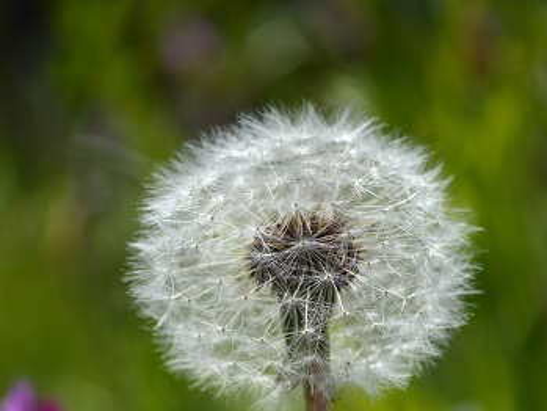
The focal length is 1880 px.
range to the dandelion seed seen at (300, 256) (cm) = 24.2
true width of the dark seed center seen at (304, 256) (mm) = 14
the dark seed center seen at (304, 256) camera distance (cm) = 24.2
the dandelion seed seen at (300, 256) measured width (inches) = 1.8
